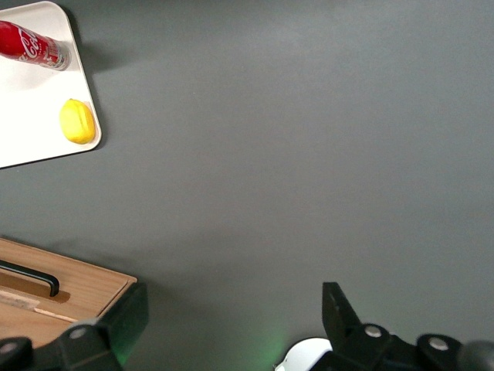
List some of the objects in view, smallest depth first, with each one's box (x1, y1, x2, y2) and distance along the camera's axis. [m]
red Coca-Cola bottle: [0, 21, 70, 71]; 0.444 m
yellow lemon: [59, 99, 96, 145]; 0.549 m
wooden drawer box: [0, 239, 137, 348]; 0.557 m
white tray: [0, 2, 101, 168]; 0.572 m

